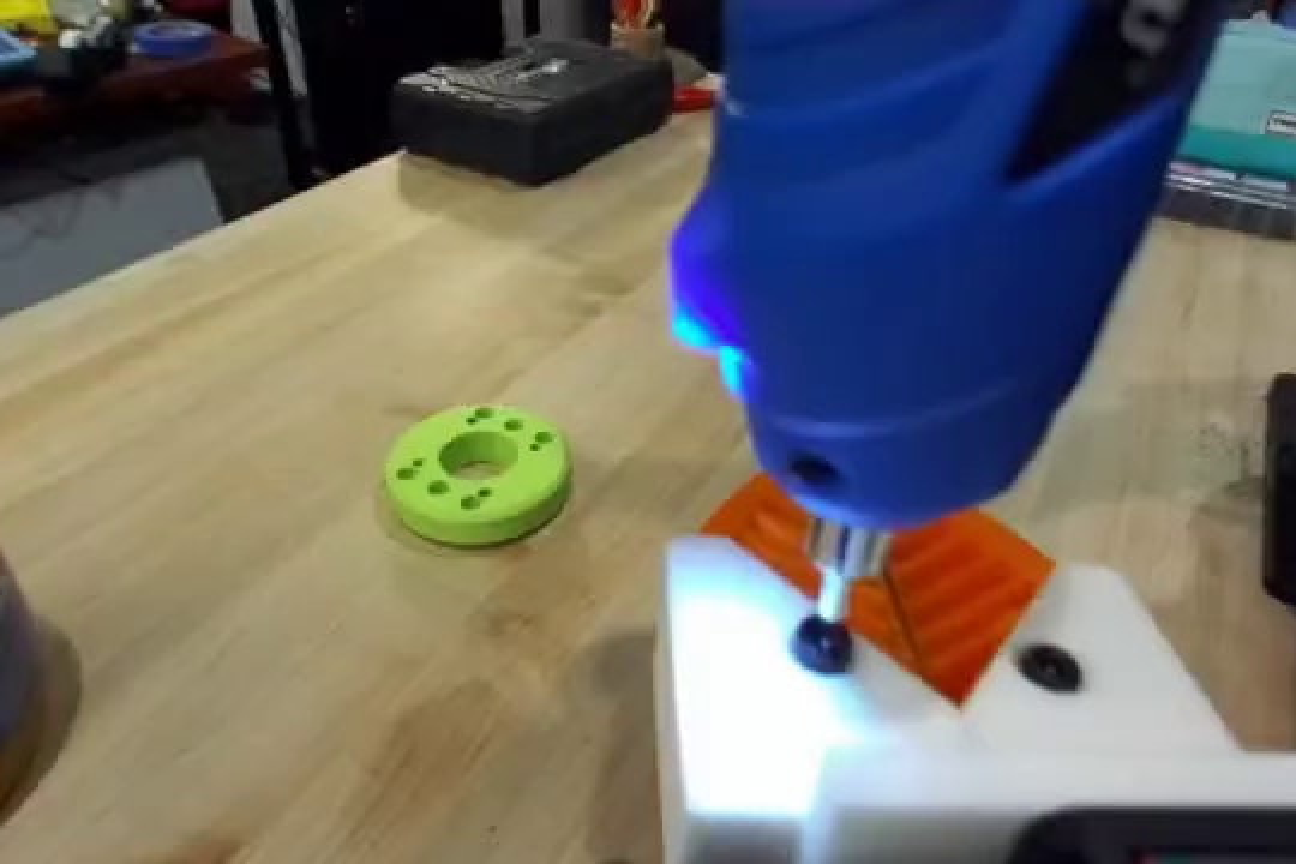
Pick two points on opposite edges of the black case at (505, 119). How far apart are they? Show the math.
Physical size: about 26.2 cm
Edge pixels: (407, 150), (671, 69)
Size in the image = sqrt((671 - 407)^2 + (150 - 69)^2) = 276 px
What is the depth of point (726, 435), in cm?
47.2
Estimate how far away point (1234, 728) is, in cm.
33.7
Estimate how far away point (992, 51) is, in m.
0.09
